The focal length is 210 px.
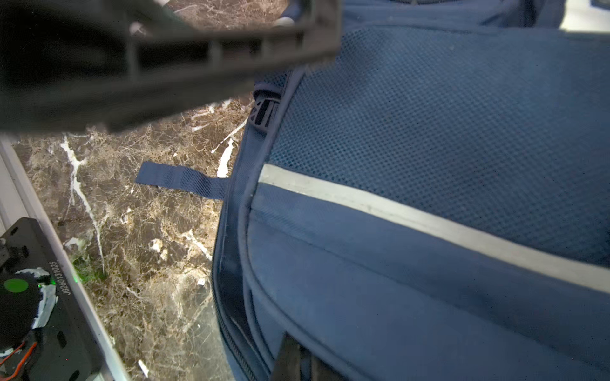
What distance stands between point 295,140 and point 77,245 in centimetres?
29.1

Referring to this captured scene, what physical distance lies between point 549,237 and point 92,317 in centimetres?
33.4

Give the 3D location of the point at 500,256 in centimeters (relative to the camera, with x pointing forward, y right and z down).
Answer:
(7.1, 6.6, 2.1)

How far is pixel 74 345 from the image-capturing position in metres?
0.19

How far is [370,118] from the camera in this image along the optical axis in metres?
0.10

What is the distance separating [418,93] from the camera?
0.316 ft

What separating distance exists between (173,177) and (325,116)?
0.667 feet

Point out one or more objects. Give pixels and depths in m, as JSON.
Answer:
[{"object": "loose strap", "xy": [181, 179], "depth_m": 0.233}]

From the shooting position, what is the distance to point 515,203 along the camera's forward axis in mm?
75

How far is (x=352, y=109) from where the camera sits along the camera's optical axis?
10.2 centimetres

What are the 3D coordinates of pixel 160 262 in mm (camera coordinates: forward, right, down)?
(213, -142, 67)

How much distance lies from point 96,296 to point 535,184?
1.110ft

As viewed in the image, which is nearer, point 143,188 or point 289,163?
point 289,163

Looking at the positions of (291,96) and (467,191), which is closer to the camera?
(467,191)

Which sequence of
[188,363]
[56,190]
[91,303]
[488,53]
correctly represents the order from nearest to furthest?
[488,53] → [188,363] → [91,303] → [56,190]

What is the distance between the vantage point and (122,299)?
20.9cm

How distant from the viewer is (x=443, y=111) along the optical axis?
0.299ft

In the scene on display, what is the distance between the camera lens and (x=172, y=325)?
0.19 m
